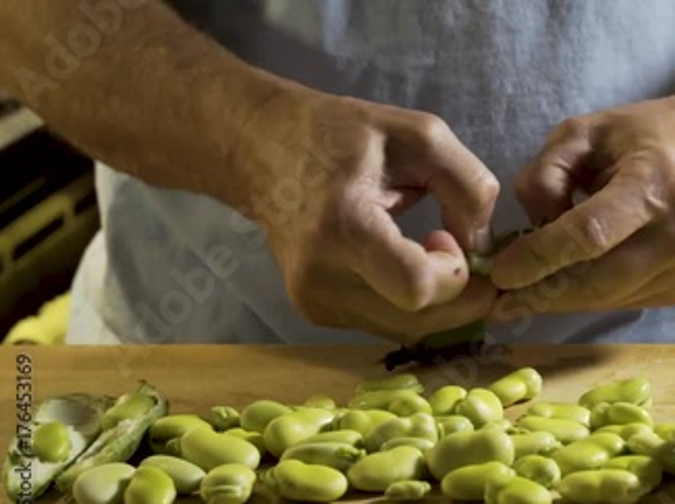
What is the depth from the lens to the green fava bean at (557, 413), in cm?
98.5
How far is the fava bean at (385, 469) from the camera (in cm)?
93.1
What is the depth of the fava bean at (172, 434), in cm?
97.5
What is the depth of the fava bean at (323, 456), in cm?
94.0
